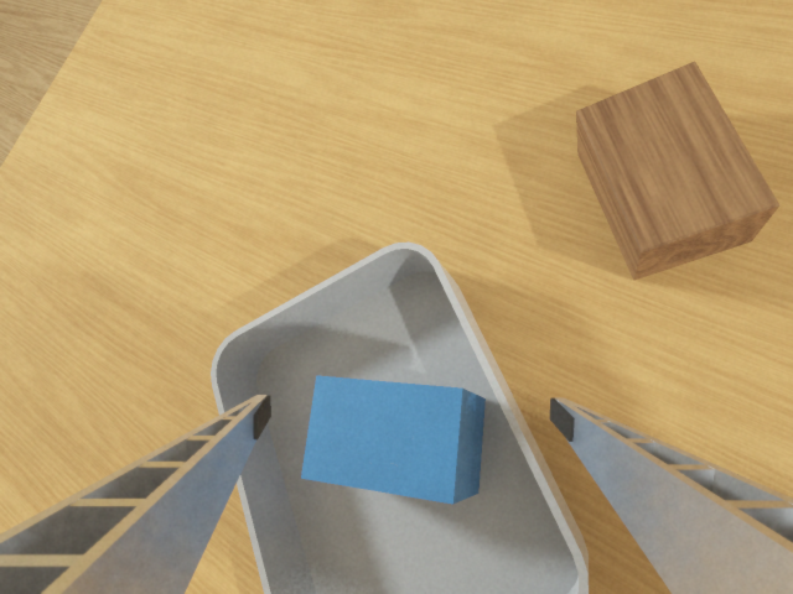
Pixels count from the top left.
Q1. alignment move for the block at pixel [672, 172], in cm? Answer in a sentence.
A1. In the wrist camera view, aligning the jaws with the block at pixel [672, 172] takes a move of 10.0 cm to the right and 7.6 cm up.

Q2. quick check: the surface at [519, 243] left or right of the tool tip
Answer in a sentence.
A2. Relative to the end effector, the surface at [519, 243] falls on the right.

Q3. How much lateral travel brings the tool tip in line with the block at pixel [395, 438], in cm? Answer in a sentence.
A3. The left/right gap between the gripper fingers and the block at pixel [395, 438] measures 0.4 cm to the left.

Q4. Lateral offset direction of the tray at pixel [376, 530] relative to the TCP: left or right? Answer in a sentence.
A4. Horizontally, the tray is offset from the gripper to the left.

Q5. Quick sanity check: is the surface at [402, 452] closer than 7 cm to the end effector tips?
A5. yes

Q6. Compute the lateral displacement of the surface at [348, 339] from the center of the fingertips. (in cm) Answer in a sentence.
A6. The side-to-side move that centers the gripper on the surface at [348, 339] is 2.6 cm to the left.

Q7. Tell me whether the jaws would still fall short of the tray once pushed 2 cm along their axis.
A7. yes

